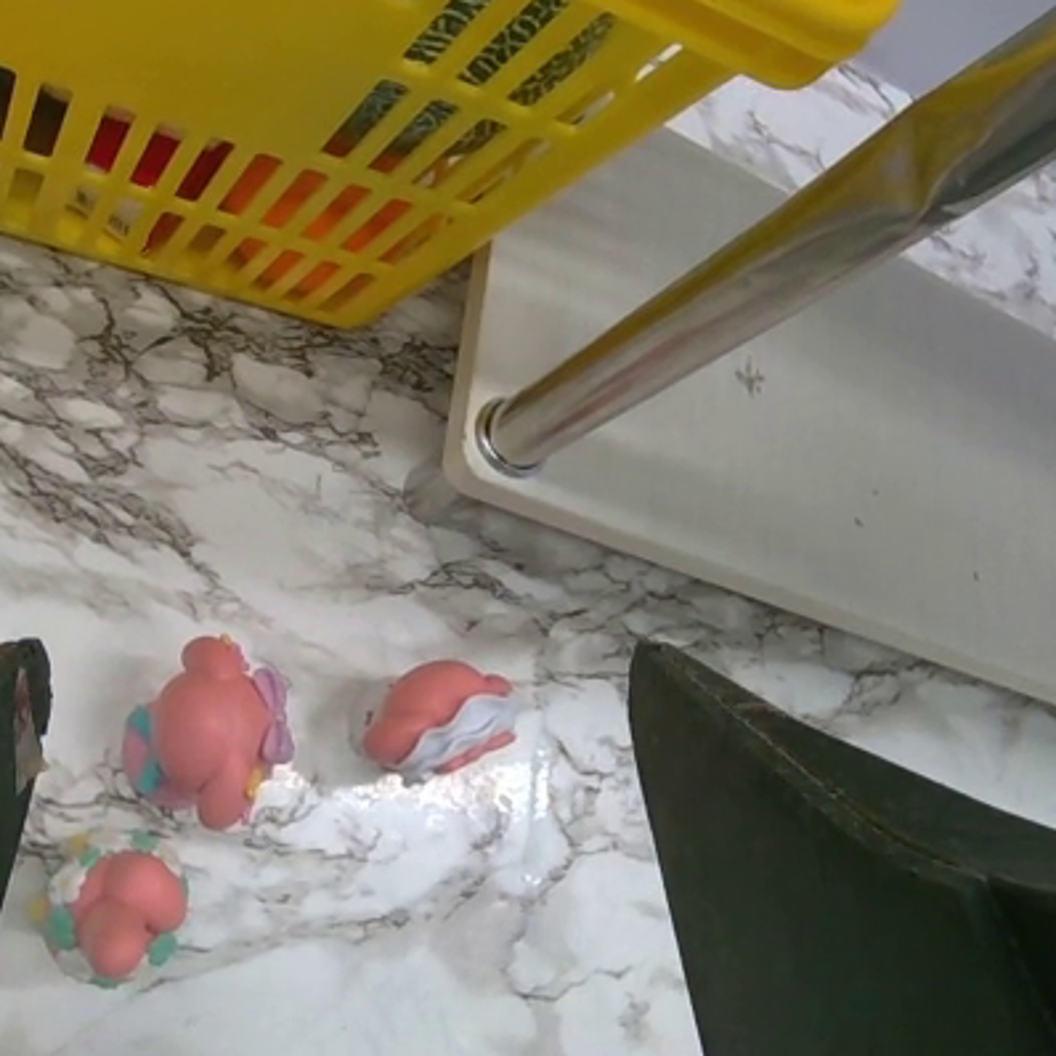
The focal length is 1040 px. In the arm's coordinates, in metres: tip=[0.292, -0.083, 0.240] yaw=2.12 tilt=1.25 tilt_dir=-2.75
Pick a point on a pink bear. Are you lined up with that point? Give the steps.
Pink bear: pixel (202, 746)
Going straight down, the gripper lands at: (64, 802)
Gap right in the picture ≈ 0.031 m
Gap up in the picture ≈ 0.014 m
Picture right, in the arm's axes = (cos(yaw), sin(yaw)) = (cos(2.12), sin(2.12)) = (-0.522, 0.853)
Picture up, in the arm's axes = (-sin(yaw), cos(yaw)) = (-0.853, -0.522)
Move = gap right × picture right + gap up × picture up = 0.031 × (-0.522, 0.853) + 0.014 × (-0.853, -0.522) = (-0.028, 0.019) m
Goal = tip + move = (0.292, -0.083) + (-0.028, 0.019) = (0.264, -0.064) m
Length of the move = √((-0.028)² + 0.019²) = 0.034 m
Lined up (within 0.02 m)? 0.034 ≥ 0.02, so no
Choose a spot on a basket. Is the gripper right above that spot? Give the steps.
Basket: pixel (279, 102)
Going straight down, the gripper lands at: (64, 802)
Gap right in the picture ≈ 0.016 m
Gap up in the picture ≈ 0.176 m
Picture right, in the arm's axes = (cos(yaw), sin(yaw)) = (cos(2.12), sin(2.12)) = (-0.522, 0.853)
Picture up, in the arm's axes = (-sin(yaw), cos(yaw)) = (-0.853, -0.522)
Move = gap right × picture right + gap up × picture up = 0.016 × (-0.522, 0.853) + 0.176 × (-0.853, -0.522) = (-0.158, -0.078) m
Goal = tip + move = (0.292, -0.083) + (-0.158, -0.078) = (0.134, -0.161) m
Length of the move = √((-0.158)² + (-0.078)²) = 0.176 m
Lined up (within 0.02 m)? 0.176 ≥ 0.02, so no
